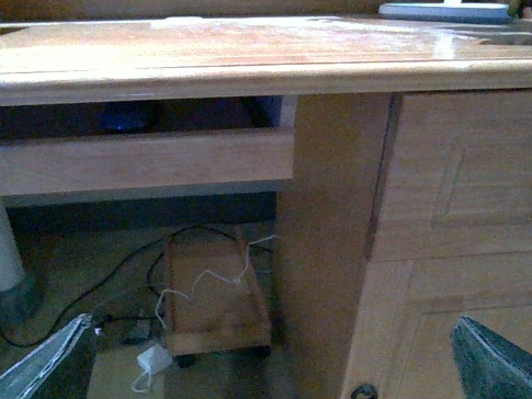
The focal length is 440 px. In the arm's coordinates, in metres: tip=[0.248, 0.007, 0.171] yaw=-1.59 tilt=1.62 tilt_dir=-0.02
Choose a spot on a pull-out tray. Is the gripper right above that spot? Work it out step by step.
Pull-out tray: at (90, 163)
Spot straight below the gripper: (268, 339)
Error right in the image: about -0.144 m
Error up in the image: about 0.309 m
Image right, in the arm's axes = (cos(yaw), sin(yaw)) = (cos(-1.59), sin(-1.59)) = (-0.019, -1.000)
Image up, in the arm's axes = (-sin(yaw), cos(yaw)) = (1.000, -0.019)
Move = error right * image right + error up * image up = -0.144 * (-0.019, -1.000) + 0.309 * (1.000, -0.019) = (0.312, 0.138) m
Goal = tip + move = (0.248, 0.007) + (0.312, 0.138) = (0.560, 0.145) m
Length of the move = sqrt(0.312^2 + 0.138^2) = 0.341 m
Lined up (within 0.02 m)? 0.341 >= 0.02, so no
